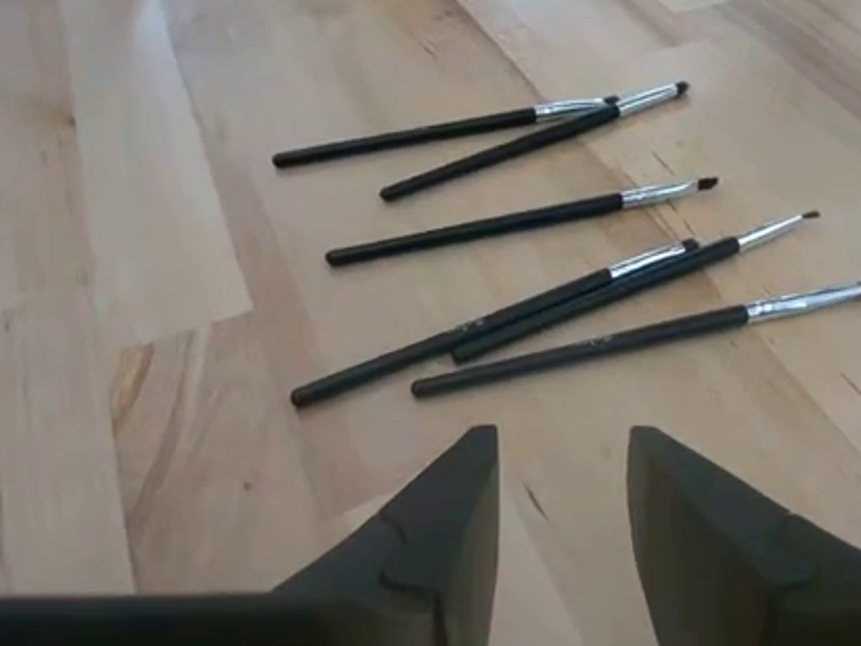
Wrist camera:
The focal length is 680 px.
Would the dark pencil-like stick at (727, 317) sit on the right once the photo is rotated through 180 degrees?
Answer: No.
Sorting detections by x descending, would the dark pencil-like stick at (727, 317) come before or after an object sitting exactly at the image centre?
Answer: Before.
